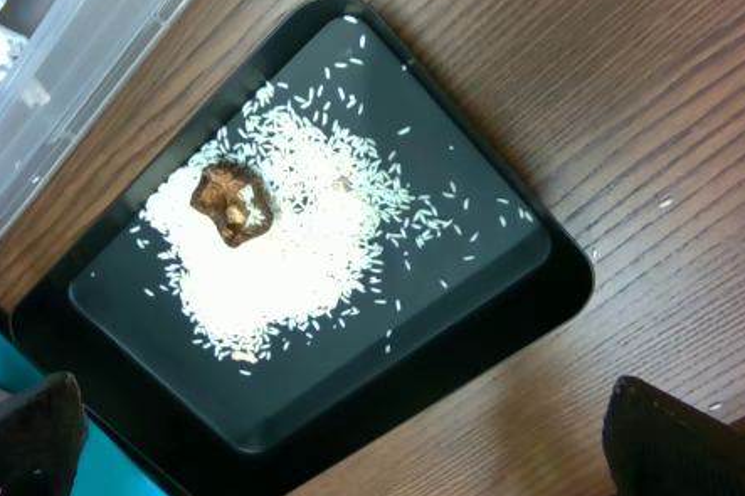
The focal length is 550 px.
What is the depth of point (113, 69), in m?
0.278
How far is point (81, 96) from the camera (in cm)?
28.4
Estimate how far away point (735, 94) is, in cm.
24.8
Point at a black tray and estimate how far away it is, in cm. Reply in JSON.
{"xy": [236, 434], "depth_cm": 36.1}
